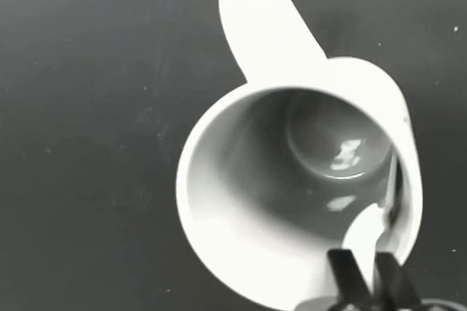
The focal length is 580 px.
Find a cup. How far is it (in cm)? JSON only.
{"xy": [297, 159], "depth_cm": 30.1}
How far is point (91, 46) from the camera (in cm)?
33.7
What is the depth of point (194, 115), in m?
0.338
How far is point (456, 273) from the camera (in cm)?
33.3
